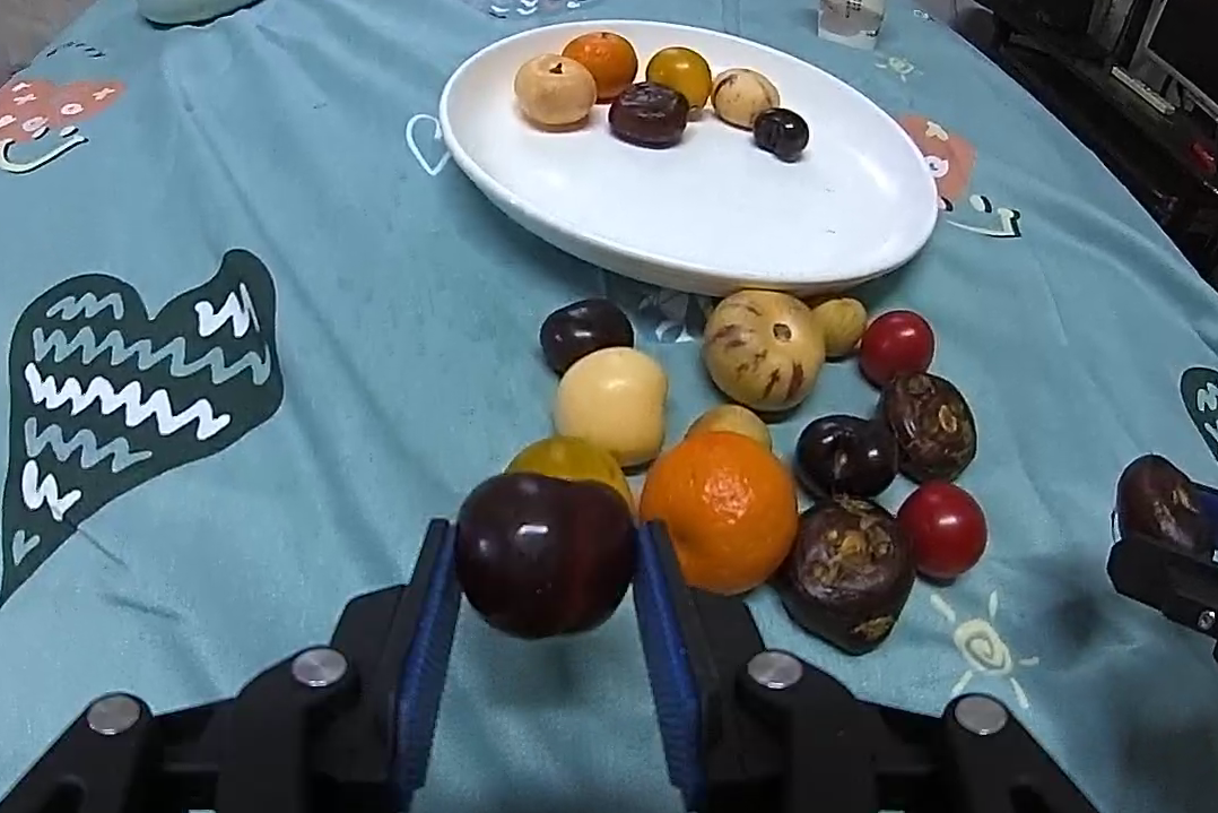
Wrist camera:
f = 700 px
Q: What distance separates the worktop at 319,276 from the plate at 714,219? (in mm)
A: 180 mm
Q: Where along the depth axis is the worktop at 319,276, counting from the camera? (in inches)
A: 11.0 in
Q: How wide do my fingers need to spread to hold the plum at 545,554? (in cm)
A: 3.0 cm
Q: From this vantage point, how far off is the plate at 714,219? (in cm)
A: 31.4 cm
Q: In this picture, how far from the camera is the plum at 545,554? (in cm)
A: 10.8 cm
